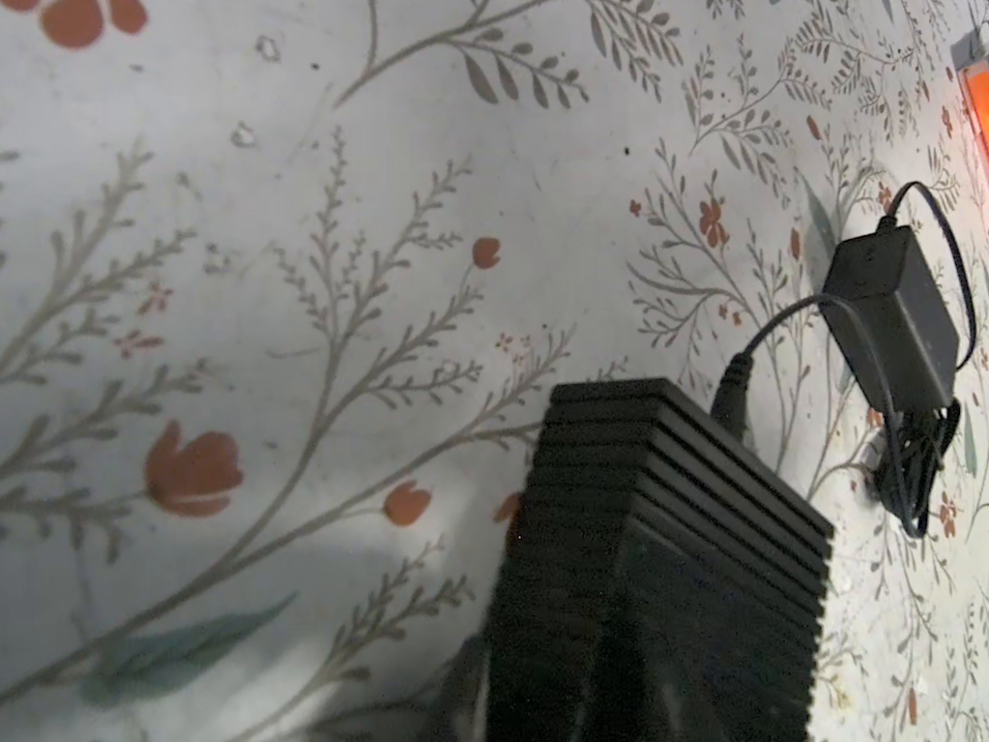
Question: Compute the x-y correction (end-effector frame, no approach) needed to point the gripper at the black adapter at (878, 276). Use inches. Reply in plain English.
Answer: 4.1 inches to the right and 0.0 inches up to line up with the black adapter at (878, 276).

Question: In this picture, how far from the camera is the black adapter at (878, 276) in inches? Answer in a sentence.
Answer: I'd say 8.3 inches.

